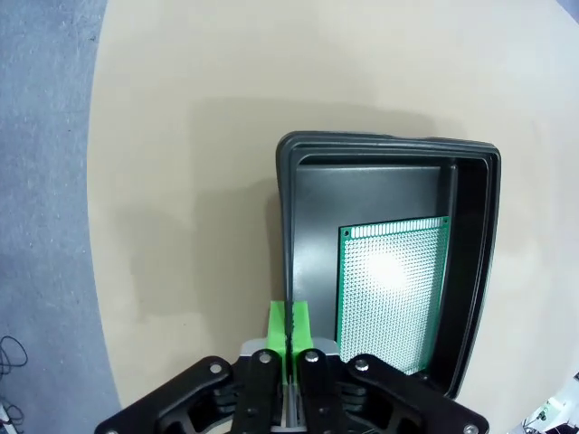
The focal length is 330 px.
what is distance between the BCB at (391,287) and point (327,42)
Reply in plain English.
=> Estimated: 140mm.
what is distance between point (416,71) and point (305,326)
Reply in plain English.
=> Estimated: 161mm.
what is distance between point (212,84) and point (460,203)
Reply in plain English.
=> Estimated: 150mm.
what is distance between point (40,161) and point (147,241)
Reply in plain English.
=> Estimated: 995mm.
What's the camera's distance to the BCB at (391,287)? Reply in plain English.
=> Depth: 175mm.
